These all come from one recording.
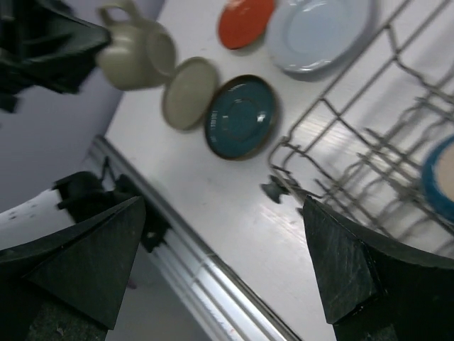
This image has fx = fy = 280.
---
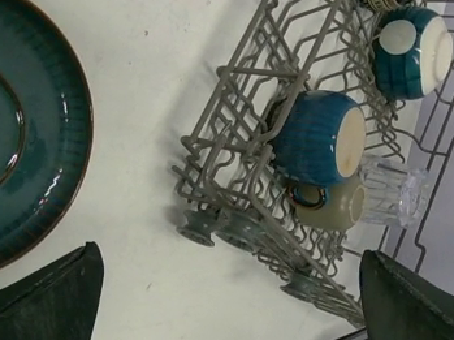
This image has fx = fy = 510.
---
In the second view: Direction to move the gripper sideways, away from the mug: left.
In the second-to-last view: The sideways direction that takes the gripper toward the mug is left.
